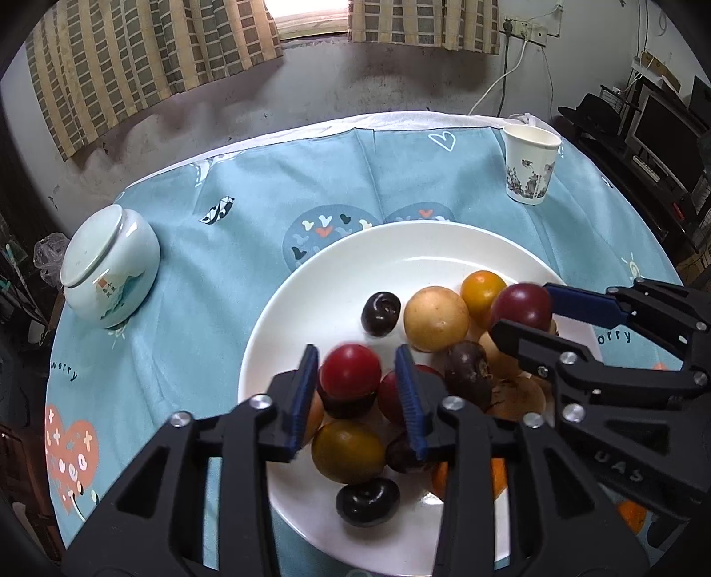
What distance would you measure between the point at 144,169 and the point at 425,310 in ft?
3.554

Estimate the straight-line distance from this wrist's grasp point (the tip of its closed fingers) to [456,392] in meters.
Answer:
0.060

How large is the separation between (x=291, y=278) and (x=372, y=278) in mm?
62

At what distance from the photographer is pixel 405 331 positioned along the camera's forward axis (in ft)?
0.629

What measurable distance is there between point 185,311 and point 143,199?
27.6 cm

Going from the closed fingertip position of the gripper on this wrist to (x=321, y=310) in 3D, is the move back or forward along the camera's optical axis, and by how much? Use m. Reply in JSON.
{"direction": "forward", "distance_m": 0.067}

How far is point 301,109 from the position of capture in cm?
74.4

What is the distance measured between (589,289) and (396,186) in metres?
0.238

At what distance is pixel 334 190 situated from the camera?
29.0 cm

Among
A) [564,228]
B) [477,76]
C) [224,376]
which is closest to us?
[224,376]

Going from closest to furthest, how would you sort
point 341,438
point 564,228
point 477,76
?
1. point 341,438
2. point 564,228
3. point 477,76

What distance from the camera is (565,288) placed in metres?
0.119

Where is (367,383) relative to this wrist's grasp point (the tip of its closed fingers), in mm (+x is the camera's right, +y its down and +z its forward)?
(6, 17, 2)

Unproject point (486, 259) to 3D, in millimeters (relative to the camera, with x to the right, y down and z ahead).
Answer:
(108, -18, 206)

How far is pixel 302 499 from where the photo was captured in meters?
0.117

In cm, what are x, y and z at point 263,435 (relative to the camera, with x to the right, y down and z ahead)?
(-2.5, 4.3, 6.4)

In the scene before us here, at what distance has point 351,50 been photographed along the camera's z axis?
600mm

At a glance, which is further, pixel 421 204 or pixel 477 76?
pixel 477 76

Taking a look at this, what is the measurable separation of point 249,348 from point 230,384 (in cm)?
4.6

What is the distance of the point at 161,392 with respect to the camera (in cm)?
16.8

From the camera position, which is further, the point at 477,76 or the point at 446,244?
the point at 477,76

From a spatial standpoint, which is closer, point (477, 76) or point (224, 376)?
point (224, 376)

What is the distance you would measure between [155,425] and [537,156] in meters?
0.434

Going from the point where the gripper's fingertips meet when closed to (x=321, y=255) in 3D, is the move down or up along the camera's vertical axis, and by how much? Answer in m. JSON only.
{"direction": "up", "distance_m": 0.054}

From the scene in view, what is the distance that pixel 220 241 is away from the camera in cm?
25.9

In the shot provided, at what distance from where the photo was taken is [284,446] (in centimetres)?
6.1

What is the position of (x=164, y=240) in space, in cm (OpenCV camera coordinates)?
(-22.2, -4.7, 26.0)
